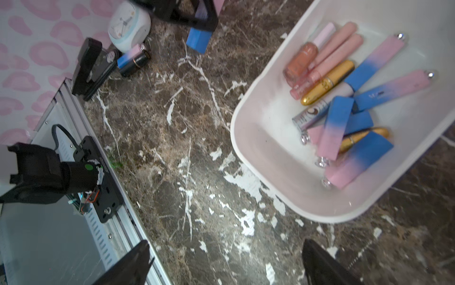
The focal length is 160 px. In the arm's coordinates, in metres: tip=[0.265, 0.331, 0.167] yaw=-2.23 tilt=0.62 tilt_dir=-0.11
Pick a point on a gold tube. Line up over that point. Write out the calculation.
Gold tube: at (351, 139)
Where the gripper would land: (263, 184)
Error right in the image ≈ 0.111 m
Error up in the image ≈ 0.062 m
Image right, in the arm's axes = (cos(yaw), sin(yaw)) = (cos(-2.23), sin(-2.23)) = (-0.612, -0.790)
Image up, in the arm's axes = (-sin(yaw), cos(yaw)) = (0.790, -0.612)
Move = error right · image right + error up · image up = 0.111 · (-0.612, -0.790) + 0.062 · (0.790, -0.612) = (-0.019, -0.126) m
New position = tip + move = (0.265, 0.331) + (-0.019, -0.126) = (0.246, 0.205) m
Distance to move = √((-0.019)² + (-0.126)²) = 0.127 m
Lined up before moving (within 0.02 m)? 0.127 ≥ 0.02, so no
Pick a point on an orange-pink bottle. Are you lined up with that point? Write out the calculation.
Orange-pink bottle: at (296, 68)
Where the gripper would land: (263, 184)
Error right in the image ≈ 0.048 m
Error up in the image ≈ 0.150 m
Image right, in the arm's axes = (cos(yaw), sin(yaw)) = (cos(-2.23), sin(-2.23)) = (-0.612, -0.790)
Image up, in the arm's axes = (-sin(yaw), cos(yaw)) = (0.790, -0.612)
Move = error right · image right + error up · image up = 0.048 · (-0.612, -0.790) + 0.150 · (0.790, -0.612) = (0.089, -0.130) m
New position = tip + move = (0.265, 0.331) + (0.089, -0.130) = (0.354, 0.201) m
Distance to move = √(0.089² + (-0.130)²) = 0.158 m
Lined up (within 0.02 m)? 0.158 ≥ 0.02, so no
